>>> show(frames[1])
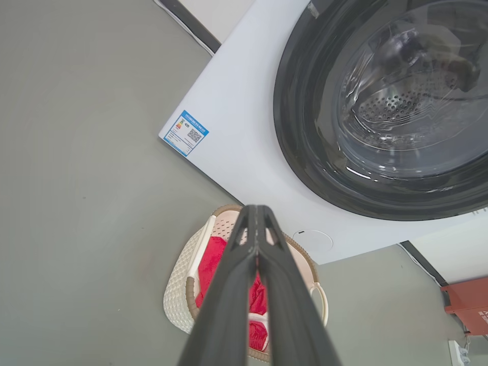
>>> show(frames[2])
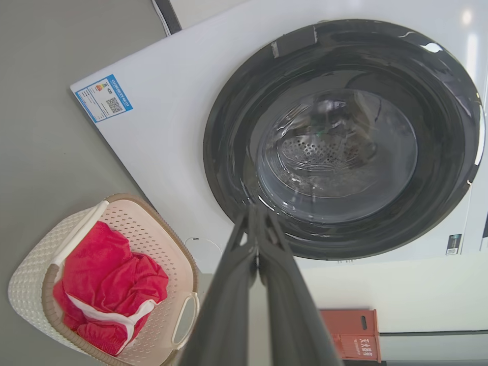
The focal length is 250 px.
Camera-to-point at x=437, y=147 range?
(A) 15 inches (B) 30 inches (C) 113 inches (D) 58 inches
(A) 15 inches
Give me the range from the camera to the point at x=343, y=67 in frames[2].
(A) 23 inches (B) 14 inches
(B) 14 inches
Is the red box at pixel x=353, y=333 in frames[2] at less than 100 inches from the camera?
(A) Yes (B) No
(A) Yes
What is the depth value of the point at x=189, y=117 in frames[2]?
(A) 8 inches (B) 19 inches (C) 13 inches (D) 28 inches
(B) 19 inches
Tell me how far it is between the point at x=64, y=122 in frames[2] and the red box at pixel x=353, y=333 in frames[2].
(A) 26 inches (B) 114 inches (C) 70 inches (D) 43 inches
(C) 70 inches
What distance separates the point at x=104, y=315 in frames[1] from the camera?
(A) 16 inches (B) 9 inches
(A) 16 inches
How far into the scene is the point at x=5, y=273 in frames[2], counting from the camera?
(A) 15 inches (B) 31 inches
(A) 15 inches
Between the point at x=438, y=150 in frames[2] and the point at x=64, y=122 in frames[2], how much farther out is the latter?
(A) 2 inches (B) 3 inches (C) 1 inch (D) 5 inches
(D) 5 inches
